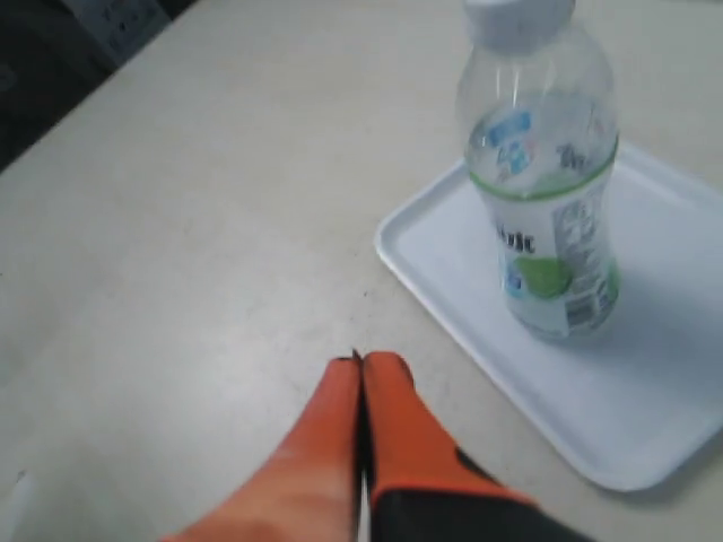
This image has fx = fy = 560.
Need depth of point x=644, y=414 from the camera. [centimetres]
Close to 31.4 cm.
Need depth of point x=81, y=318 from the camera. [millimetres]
Close to 544 mm.
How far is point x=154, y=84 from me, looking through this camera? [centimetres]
80.7 cm.
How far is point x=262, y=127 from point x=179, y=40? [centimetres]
Best guess: 34.5 cm.
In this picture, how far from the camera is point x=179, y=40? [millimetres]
It's 872 mm away.
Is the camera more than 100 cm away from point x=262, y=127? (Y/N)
N
